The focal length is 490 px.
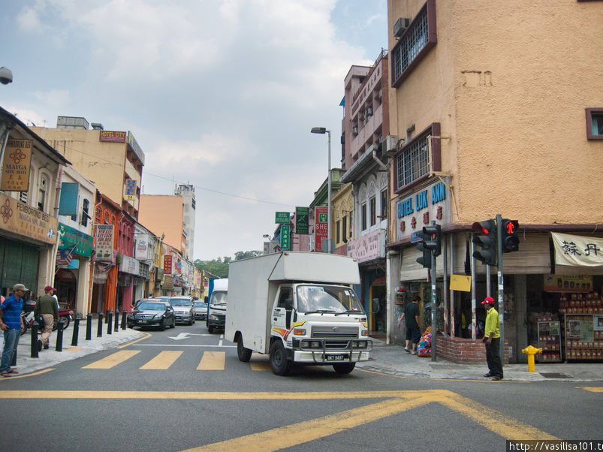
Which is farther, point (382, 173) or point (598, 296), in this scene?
point (382, 173)

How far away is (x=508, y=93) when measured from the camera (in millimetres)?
14320

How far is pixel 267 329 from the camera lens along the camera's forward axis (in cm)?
1162

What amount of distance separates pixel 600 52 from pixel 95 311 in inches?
1323

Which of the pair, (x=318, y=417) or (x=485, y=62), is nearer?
(x=318, y=417)

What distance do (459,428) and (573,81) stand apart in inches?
472

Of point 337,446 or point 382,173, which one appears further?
point 382,173

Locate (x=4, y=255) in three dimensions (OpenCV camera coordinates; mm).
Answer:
(-11072, 1109, 18740)

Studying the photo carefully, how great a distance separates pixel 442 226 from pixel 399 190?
12.4 feet

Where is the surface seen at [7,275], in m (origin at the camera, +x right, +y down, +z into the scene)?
(-11.13, 1.89, 19.02)

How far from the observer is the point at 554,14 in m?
14.5

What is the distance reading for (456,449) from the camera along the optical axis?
5341 millimetres

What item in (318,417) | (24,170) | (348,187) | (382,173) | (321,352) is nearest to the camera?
(318,417)

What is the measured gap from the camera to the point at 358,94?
2903 cm

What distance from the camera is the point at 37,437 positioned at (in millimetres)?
5592

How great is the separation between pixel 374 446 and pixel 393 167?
49.6 feet

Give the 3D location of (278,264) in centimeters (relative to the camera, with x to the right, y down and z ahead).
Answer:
(-52, 90, 1149)

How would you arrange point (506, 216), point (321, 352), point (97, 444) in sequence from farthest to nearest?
point (506, 216) > point (321, 352) > point (97, 444)

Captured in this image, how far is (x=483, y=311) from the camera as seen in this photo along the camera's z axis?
47.7 feet

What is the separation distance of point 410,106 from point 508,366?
381 inches

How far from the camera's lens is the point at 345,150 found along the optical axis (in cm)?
3475

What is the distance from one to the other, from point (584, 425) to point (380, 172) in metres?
16.2

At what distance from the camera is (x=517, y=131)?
1412 centimetres
